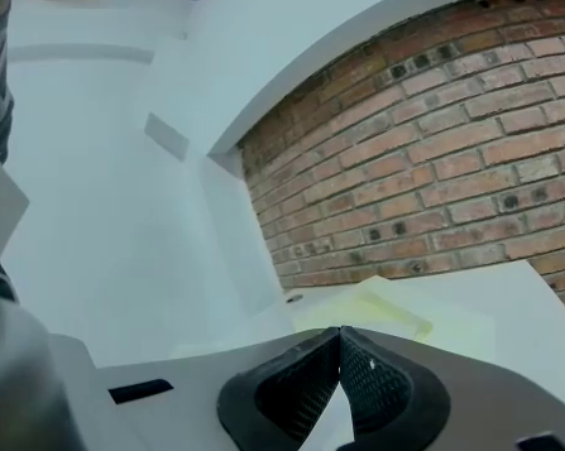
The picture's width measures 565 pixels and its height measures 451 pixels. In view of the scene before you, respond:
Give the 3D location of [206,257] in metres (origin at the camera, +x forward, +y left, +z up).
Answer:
(0.847, 0.336, -0.134)

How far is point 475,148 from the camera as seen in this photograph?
275mm

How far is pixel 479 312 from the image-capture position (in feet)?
0.646

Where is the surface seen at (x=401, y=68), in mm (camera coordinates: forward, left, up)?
(358, -279, 425)

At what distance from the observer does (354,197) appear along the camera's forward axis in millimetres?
532

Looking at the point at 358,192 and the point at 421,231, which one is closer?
the point at 421,231

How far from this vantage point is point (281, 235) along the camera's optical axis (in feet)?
2.623

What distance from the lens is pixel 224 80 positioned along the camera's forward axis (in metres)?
0.644

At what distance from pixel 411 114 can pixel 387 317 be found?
49.5 centimetres

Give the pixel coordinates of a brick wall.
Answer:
(497, 154)

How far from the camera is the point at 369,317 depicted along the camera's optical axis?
34.9cm

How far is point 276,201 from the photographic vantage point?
2.573 feet

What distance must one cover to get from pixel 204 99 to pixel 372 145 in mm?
732

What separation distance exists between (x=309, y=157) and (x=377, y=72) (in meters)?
0.334

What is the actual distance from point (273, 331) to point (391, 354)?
509mm

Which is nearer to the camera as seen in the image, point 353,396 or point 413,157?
point 353,396

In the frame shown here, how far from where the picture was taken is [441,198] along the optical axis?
1.166 ft

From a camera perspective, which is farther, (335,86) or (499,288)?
(335,86)

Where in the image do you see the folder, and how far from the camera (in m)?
(369, 301), 0.391 m
